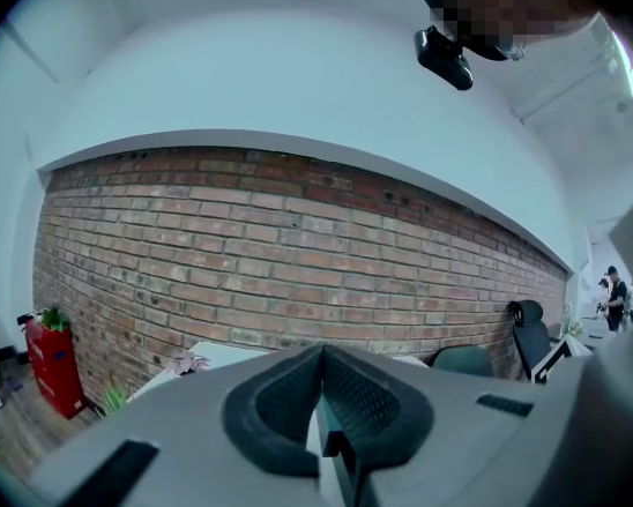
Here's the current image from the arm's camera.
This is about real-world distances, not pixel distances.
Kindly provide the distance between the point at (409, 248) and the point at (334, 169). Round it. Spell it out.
Forty-one centimetres.

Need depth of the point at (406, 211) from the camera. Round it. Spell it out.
Sixty-three centimetres.

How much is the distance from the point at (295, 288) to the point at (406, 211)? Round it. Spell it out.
Fifty-one centimetres.

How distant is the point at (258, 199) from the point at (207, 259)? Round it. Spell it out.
Twenty-six centimetres.

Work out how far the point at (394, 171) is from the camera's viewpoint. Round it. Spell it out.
Fifty-five centimetres.

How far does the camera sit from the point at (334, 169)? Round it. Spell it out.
Sixty-one centimetres.

